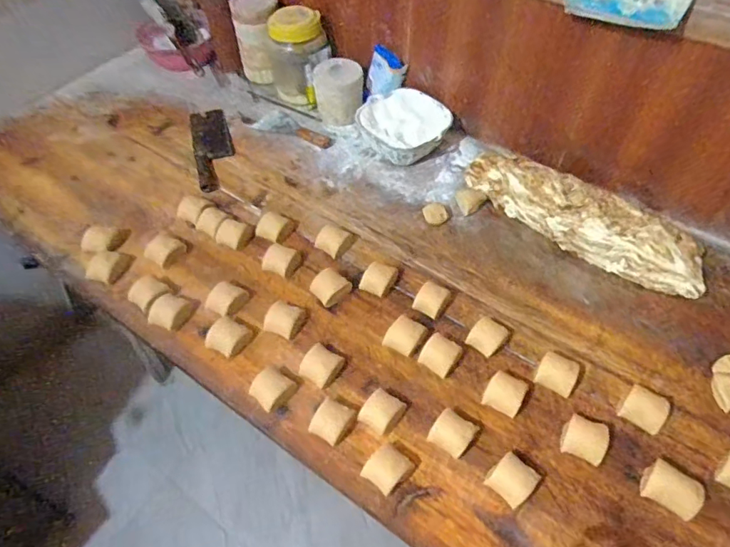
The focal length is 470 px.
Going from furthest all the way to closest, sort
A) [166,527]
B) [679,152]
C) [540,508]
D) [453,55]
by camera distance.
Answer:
[166,527]
[453,55]
[679,152]
[540,508]

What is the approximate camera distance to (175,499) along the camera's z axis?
1.276 m

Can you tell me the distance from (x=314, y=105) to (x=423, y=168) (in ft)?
1.007

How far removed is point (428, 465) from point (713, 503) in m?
0.386

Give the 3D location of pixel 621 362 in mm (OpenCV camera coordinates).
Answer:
(415, 145, 765)

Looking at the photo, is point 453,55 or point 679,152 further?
point 453,55

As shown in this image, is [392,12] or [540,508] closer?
[540,508]

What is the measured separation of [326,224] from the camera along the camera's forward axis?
930mm

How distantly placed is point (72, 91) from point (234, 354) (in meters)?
0.817

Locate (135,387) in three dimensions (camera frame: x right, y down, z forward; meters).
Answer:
(-0.669, 0.331, 1.378)

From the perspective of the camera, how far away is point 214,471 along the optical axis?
51.76 inches

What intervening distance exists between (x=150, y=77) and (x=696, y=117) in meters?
1.168

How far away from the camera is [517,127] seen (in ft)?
3.307

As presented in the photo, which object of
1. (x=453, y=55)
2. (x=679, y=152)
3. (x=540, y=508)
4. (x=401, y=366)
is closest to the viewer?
(x=540, y=508)

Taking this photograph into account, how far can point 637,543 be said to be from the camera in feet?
2.045

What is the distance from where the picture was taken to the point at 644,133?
2.939ft

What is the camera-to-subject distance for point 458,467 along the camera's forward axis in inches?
26.66

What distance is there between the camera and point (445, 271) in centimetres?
87.9

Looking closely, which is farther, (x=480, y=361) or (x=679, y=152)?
(x=679, y=152)

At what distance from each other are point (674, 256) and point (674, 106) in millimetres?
268

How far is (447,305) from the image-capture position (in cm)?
81.5

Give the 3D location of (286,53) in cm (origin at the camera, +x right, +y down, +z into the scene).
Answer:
(-17.6, -49.3, 106.1)

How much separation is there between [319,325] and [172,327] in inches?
9.41
